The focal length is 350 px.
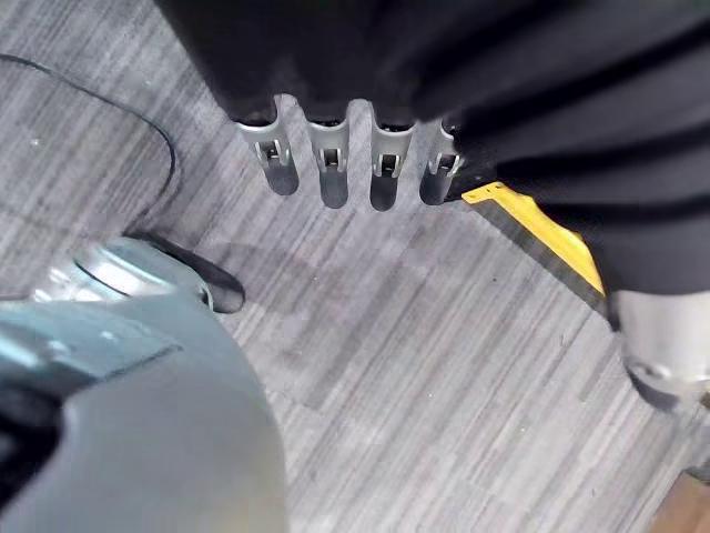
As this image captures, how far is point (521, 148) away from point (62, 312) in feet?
0.691

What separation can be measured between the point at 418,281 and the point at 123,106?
0.532 m

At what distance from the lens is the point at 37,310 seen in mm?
167

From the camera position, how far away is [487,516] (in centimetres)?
79.5

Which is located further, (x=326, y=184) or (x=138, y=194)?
(x=138, y=194)

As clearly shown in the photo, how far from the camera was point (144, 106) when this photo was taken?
1.671 feet

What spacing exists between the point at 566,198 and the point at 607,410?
97.4 centimetres

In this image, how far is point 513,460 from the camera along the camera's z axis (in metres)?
0.778

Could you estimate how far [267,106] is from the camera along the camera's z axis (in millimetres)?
93

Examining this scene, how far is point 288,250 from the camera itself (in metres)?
0.581

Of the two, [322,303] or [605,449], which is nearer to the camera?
[322,303]

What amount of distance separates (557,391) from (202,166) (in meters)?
0.827

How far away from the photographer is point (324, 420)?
64.7 centimetres

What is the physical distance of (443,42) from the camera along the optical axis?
0.191 ft

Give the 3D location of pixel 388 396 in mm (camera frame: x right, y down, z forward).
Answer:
(50, 213, 669)

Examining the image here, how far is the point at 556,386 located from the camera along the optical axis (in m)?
0.767

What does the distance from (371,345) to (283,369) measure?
162mm

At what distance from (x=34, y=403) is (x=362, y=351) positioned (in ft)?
1.788

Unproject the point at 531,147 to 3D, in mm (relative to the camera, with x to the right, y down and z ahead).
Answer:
(32, -27, 67)

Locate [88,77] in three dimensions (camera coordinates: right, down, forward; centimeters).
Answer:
(-39.1, -29.7, 49.2)

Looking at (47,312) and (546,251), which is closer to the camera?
(47,312)

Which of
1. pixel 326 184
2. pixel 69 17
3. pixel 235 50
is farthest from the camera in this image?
pixel 69 17

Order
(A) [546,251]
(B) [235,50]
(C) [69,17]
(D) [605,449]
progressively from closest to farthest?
(B) [235,50] < (C) [69,17] < (A) [546,251] < (D) [605,449]
